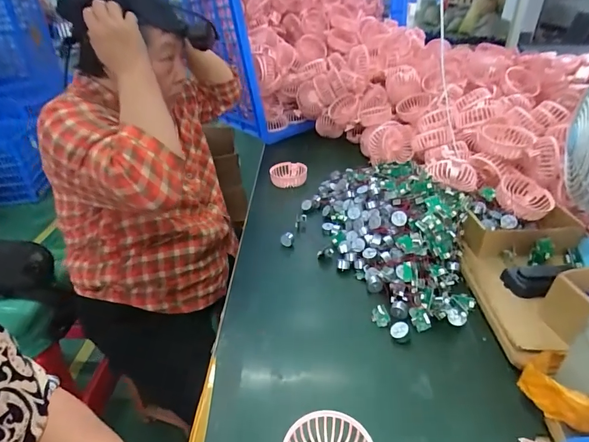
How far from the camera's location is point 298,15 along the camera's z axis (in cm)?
117.4

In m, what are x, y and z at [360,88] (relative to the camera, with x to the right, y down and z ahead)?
(0.180, -0.360, 1.016)

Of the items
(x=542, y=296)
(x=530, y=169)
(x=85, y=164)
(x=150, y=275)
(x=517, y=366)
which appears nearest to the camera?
(x=517, y=366)

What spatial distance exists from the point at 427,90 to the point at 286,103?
1.357 feet

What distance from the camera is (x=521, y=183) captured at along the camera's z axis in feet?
2.185

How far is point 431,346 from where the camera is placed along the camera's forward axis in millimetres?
494

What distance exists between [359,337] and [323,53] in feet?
2.872

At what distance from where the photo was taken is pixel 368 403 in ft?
1.454

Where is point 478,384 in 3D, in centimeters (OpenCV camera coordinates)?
(21.2, 18.9, 43.4)

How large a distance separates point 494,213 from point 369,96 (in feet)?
1.736

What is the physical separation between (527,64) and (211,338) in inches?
41.69

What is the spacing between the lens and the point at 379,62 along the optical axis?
3.792 ft

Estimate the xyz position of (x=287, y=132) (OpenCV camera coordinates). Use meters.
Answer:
(-0.022, -0.284, 1.201)

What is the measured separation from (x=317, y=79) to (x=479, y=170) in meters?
0.531

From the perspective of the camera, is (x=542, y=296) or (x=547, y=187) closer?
(x=542, y=296)

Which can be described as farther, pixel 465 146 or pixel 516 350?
pixel 465 146

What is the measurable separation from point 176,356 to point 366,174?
0.715 m

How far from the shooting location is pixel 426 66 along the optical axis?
1037 millimetres

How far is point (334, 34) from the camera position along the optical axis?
3.782ft

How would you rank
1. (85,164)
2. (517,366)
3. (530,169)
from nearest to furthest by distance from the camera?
1. (517,366)
2. (85,164)
3. (530,169)

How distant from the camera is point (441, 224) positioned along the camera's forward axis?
0.587 metres

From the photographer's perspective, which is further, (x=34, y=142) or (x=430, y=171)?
(x=34, y=142)

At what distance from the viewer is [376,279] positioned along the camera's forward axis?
57.2 cm
